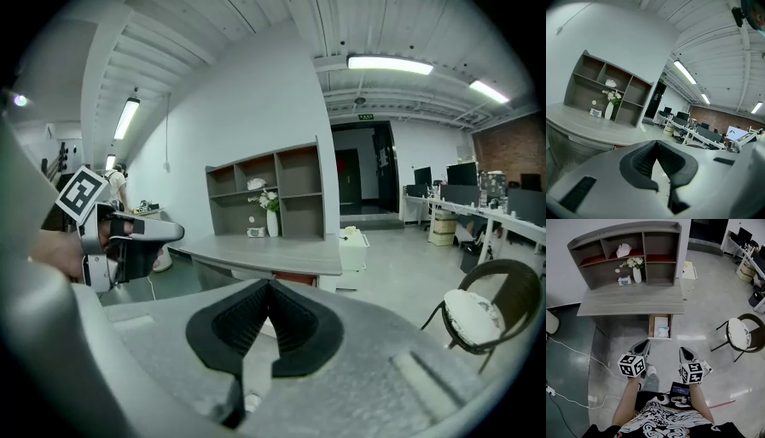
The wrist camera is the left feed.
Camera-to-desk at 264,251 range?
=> 67.2 cm.
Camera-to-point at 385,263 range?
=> 134.1 cm.
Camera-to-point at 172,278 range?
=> 111.2 cm.
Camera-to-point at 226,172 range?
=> 101.0 cm.
